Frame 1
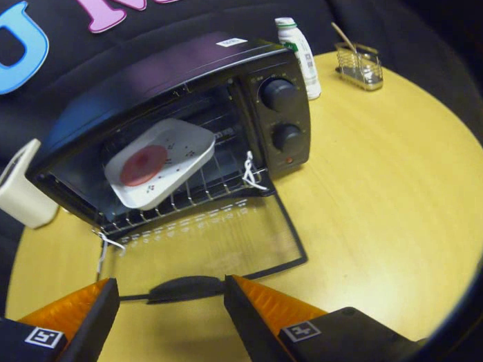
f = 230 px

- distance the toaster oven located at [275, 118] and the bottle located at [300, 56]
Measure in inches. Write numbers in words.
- nine inches
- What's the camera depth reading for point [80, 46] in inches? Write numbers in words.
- sixteen inches
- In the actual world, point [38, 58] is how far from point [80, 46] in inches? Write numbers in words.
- five inches
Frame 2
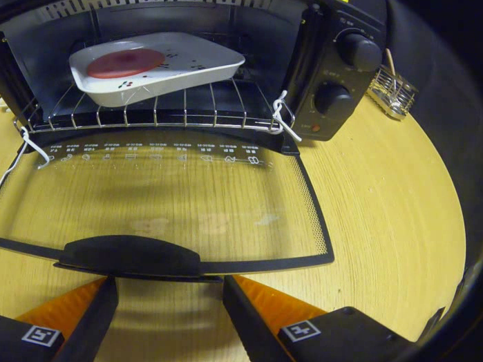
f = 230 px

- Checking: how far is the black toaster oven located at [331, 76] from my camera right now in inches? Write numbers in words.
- six inches
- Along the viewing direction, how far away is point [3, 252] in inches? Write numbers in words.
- four inches
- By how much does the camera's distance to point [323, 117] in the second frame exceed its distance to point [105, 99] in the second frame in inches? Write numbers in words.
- three inches
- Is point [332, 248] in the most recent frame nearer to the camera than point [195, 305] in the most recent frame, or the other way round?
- point [195, 305] in the most recent frame
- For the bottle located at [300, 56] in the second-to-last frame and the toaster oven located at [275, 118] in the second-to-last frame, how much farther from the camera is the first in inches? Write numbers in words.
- five inches
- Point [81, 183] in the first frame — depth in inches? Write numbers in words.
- ten inches
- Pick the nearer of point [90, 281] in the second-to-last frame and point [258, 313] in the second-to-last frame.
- point [258, 313] in the second-to-last frame
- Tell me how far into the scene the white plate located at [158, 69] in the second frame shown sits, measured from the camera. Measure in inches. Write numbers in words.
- seven inches
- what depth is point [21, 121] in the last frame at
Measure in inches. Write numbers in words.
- five inches
